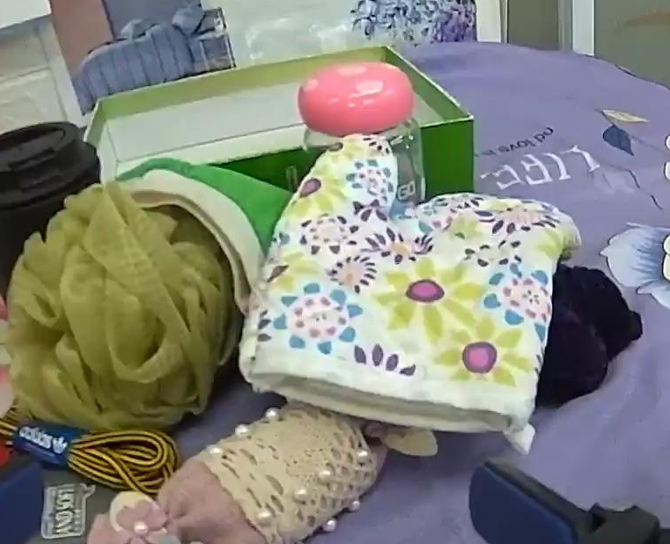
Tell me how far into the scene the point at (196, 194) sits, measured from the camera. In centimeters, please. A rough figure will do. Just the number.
27
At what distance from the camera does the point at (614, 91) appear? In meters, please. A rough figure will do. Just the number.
0.65
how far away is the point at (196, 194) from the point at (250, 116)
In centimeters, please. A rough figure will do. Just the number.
35
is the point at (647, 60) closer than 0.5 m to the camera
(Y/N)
N.
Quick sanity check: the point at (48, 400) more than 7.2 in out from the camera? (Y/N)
Y.
